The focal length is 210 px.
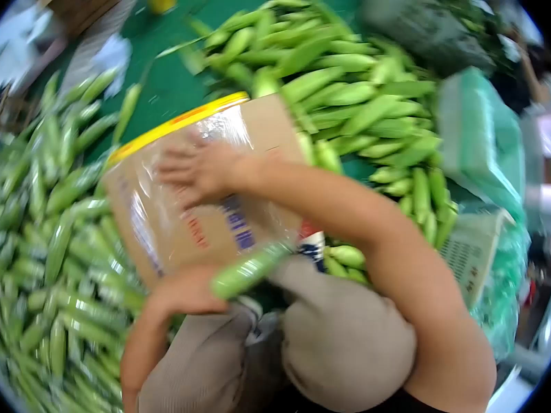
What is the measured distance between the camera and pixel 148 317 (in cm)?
25.8

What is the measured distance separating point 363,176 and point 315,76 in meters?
0.363

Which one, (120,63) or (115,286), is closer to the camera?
(115,286)

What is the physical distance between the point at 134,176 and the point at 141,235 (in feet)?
0.397

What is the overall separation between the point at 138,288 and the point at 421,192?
876 millimetres

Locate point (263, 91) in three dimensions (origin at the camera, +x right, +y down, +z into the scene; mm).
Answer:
(-27, -296, 487)

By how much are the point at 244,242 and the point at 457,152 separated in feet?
2.562

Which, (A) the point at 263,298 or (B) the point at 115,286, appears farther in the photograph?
(A) the point at 263,298

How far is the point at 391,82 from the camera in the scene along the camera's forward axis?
0.524m

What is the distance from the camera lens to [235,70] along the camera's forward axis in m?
0.516

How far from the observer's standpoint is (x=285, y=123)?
1.300 feet

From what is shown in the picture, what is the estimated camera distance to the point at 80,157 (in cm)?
48.8

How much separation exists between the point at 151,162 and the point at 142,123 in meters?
0.294

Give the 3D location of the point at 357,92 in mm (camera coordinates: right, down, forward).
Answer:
(234, -321, 505)

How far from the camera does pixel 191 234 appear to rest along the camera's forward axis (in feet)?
1.264

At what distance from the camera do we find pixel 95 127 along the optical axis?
1.574 ft

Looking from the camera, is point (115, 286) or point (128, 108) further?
point (128, 108)

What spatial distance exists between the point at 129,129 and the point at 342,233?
2.160 ft

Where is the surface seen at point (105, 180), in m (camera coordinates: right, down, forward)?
(-0.415, -0.064, 0.393)

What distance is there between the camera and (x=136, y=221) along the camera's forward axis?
0.359 metres

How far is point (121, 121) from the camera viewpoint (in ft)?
1.662
